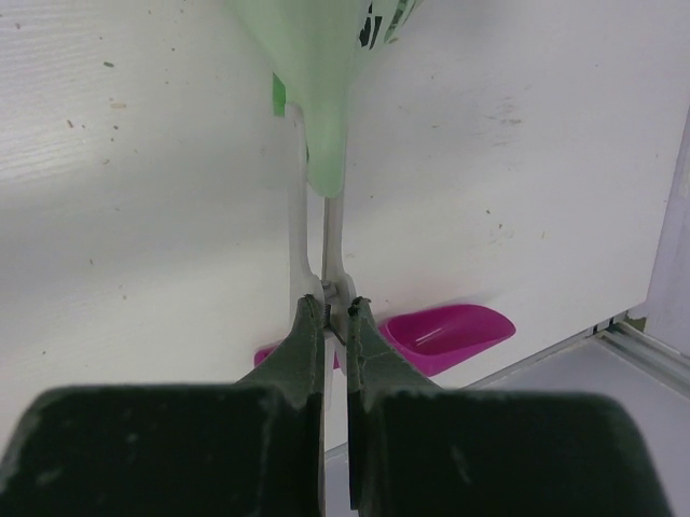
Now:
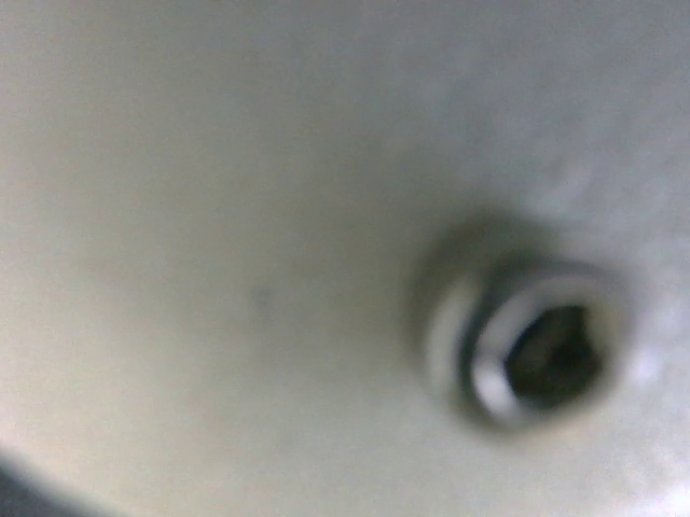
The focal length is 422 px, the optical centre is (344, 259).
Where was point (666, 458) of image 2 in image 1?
moved
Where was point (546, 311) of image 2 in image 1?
moved
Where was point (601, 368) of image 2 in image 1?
moved
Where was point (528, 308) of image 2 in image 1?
moved
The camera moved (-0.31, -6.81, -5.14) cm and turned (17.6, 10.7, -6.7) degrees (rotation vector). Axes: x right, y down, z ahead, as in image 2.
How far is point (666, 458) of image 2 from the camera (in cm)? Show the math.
Same point in image 1: it moved, so can't triangulate
Estimated depth ≈ 3.7 cm
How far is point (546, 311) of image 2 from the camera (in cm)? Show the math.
Same point in image 1: it moved, so can't triangulate
Estimated depth ≈ 3.8 cm
